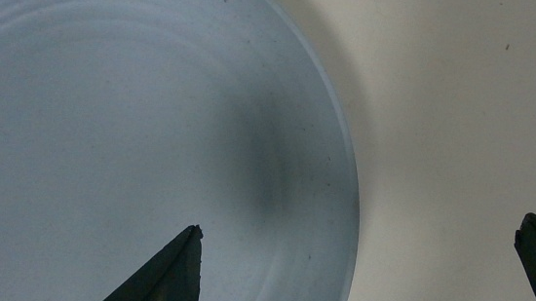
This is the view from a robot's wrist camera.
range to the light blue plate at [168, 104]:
6.7in
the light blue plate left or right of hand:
left
